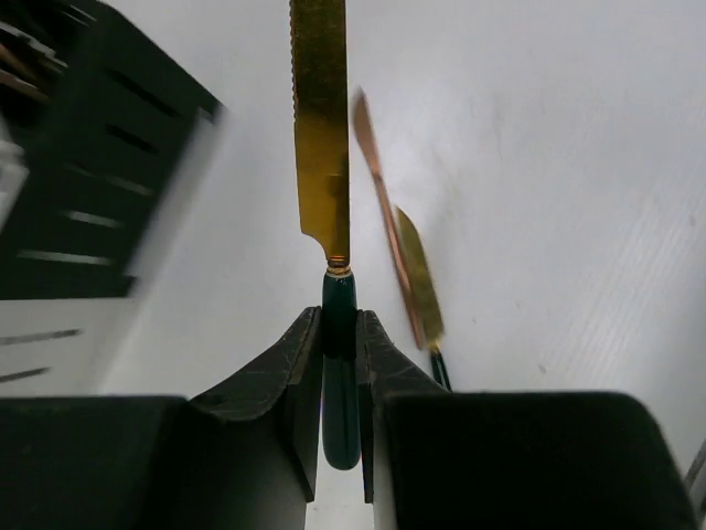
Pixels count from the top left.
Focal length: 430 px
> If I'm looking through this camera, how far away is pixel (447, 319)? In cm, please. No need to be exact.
33
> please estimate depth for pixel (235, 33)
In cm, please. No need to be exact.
37
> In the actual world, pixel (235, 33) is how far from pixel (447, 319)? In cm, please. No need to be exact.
30
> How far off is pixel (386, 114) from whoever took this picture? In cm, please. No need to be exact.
34
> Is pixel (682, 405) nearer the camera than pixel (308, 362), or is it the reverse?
pixel (308, 362)
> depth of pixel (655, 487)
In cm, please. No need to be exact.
3
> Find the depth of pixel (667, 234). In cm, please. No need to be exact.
31
